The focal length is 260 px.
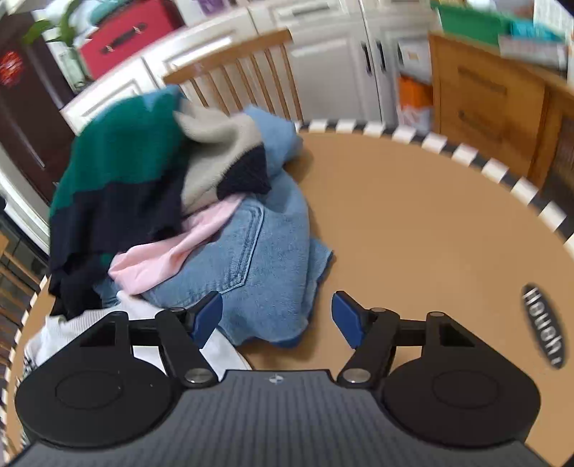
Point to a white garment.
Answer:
[90, 323]

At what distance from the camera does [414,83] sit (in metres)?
0.769

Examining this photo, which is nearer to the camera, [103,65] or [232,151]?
[232,151]

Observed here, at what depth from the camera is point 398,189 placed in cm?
26.2

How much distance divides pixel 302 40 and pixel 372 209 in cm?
90.6

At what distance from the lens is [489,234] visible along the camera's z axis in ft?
0.632

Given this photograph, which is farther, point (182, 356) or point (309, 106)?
point (309, 106)

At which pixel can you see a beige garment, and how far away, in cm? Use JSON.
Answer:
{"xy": [214, 150], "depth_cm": 23.4}

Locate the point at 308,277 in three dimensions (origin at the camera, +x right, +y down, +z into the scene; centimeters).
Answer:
(2.4, 3.3, 20.0)

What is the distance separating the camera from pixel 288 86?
88.2 cm

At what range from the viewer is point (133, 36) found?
698 millimetres

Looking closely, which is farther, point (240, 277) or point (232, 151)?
point (232, 151)

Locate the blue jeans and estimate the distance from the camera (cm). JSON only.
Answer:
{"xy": [251, 265], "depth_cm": 18.2}

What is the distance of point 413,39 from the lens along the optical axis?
0.774 meters

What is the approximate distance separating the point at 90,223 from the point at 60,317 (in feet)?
0.461

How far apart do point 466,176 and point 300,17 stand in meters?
0.904

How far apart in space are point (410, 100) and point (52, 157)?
2100 mm

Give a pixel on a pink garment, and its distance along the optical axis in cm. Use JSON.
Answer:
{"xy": [172, 258], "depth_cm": 19.7}

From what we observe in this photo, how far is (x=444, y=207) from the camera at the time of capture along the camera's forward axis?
0.748ft

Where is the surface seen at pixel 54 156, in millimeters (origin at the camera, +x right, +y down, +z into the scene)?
(-1521, -527, 1314)

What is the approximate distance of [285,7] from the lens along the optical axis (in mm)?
720
